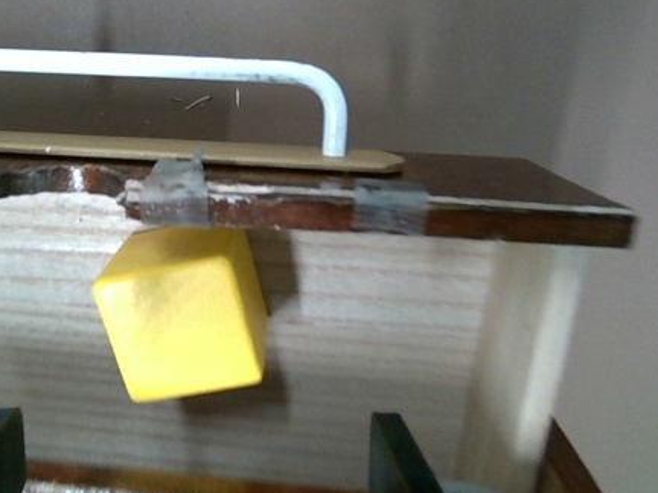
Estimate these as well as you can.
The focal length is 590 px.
Give me the in-plane correction for aiming the gripper at the block located at (x=180, y=312). (in centimeters)
1.0 cm left, 2.1 cm up
Along the direction of approach, how far does the block located at (x=180, y=312) lie ahead of the tips? (in centimeters)
about 4.1 cm
